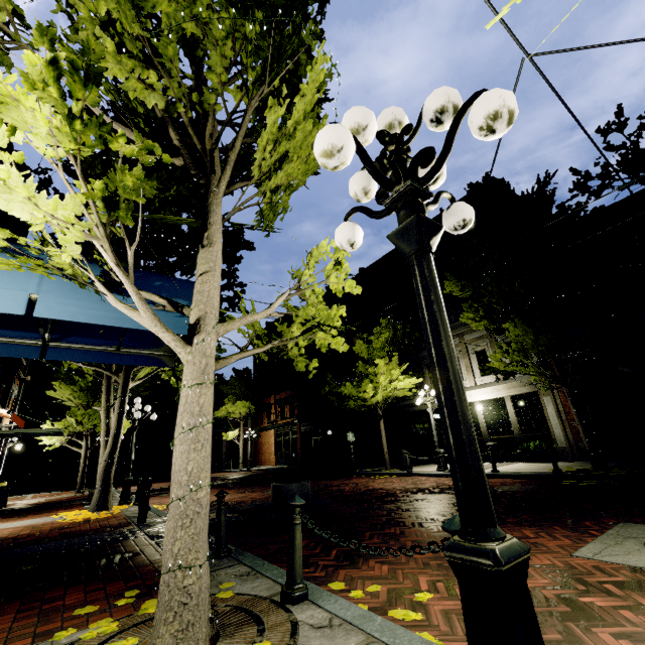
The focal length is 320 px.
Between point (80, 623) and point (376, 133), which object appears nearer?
point (376, 133)

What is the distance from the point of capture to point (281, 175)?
471cm

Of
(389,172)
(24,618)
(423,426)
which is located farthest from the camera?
(423,426)

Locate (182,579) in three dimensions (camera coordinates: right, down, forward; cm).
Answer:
(-106, 196, 246)

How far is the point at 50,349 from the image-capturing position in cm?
519

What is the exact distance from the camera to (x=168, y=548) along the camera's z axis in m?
2.55

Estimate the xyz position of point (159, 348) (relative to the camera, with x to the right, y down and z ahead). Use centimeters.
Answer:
(-310, 49, 614)

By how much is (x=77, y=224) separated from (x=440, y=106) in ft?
8.94

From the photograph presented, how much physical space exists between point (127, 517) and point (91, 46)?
10.2 meters

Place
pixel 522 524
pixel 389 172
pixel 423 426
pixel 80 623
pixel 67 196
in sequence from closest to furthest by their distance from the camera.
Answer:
pixel 389 172, pixel 67 196, pixel 80 623, pixel 522 524, pixel 423 426

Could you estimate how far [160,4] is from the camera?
328cm

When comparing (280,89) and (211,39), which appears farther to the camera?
(280,89)

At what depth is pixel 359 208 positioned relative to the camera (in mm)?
2633

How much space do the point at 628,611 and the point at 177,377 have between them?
4317cm

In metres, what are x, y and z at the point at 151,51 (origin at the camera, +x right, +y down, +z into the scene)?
(-1.89, -2.99, 3.56)

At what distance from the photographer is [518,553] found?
1.39 m

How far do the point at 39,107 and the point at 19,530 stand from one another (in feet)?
35.0

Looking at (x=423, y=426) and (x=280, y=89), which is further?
(x=423, y=426)

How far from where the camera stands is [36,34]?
2.03 m

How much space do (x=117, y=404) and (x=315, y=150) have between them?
1207 cm

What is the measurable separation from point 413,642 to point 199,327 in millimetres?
3091

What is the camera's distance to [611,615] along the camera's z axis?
2.66 meters

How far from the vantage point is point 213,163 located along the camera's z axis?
4.06m
